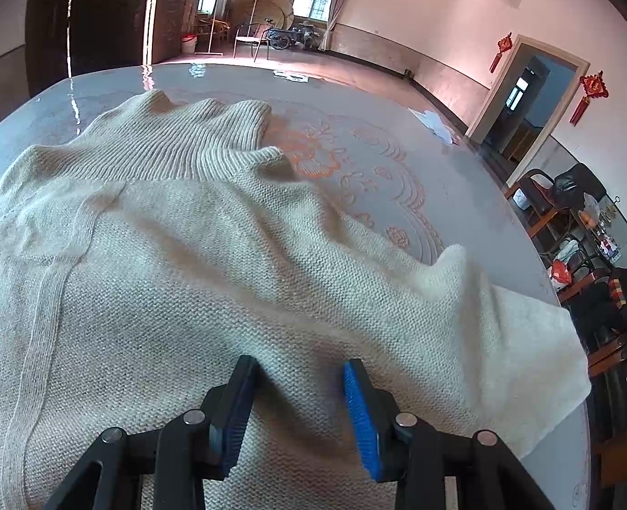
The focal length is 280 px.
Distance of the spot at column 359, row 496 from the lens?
80 mm

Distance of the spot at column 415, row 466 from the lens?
52 mm

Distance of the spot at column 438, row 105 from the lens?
4861 mm

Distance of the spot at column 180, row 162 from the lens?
182 mm

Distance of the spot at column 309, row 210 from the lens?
170 mm

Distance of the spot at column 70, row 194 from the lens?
140 mm

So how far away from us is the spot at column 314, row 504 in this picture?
75 mm

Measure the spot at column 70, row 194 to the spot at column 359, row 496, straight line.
246 mm

